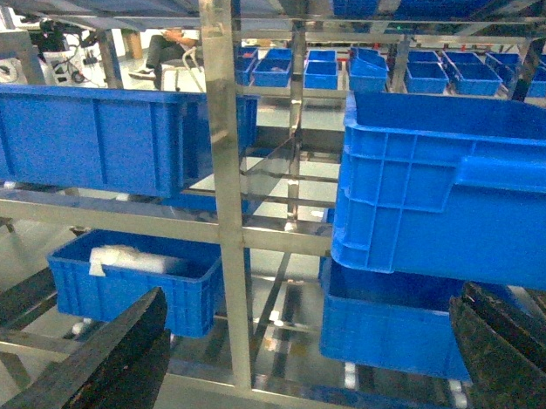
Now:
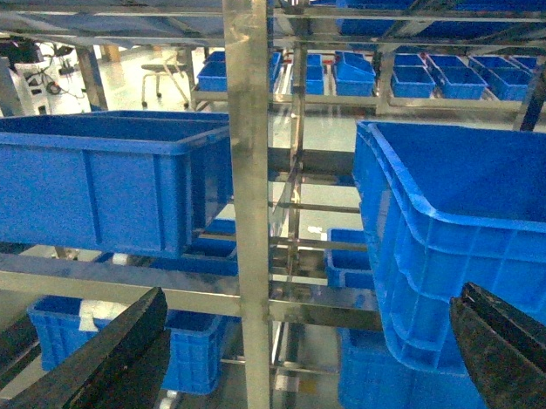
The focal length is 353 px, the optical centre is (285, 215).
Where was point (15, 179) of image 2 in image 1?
[36, 125]
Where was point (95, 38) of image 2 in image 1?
[112, 19]
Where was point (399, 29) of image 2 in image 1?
[380, 4]
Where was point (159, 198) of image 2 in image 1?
[154, 142]
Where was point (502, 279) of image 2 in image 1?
[414, 180]
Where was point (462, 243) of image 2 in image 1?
[378, 147]
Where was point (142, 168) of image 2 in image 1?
[141, 115]
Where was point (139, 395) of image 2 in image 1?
on the gripper
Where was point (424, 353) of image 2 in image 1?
[358, 253]
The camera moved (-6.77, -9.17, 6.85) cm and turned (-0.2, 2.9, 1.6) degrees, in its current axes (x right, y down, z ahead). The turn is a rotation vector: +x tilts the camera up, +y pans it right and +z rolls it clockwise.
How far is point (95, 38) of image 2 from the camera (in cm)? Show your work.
Same point in image 1: (112, 19)
Lens distortion: small
Corrected for the turn = (112, 19) rotated by (0.2, -2.9, -1.6) degrees = (83, 17)
Shift in y = 17 − 38 = -21 px
Pixels from centre = 17 − 215 = -198 px
Depth = (focal length × move down − pixels from centre × move ahead) ÷ shift = (353 × (-9.17) − (-198) × 6.85) ÷ (-21) = (-3237.01 − (-1356.3)) ÷ (-21) = -1880.71 ÷ (-21) = 89.6 cm
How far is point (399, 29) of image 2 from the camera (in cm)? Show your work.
Same point in image 1: (380, 4)
Lens distortion: small
Corrected for the turn = (380, 4) rotated by (0.2, -2.9, -1.6) degrees = (355, 3)
Shift in x = 355 − 399 = -44 px
Pixels from centre = 355 − 285 = 70 px
Depth = (focal length × move right − pixels from centre × move ahead) ÷ shift = (353 × (-6.77) − 70 × 6.85) ÷ (-44) = (-2389.81 − 479.5) ÷ (-44) = -2869.31 ÷ (-44) = 65.2 cm
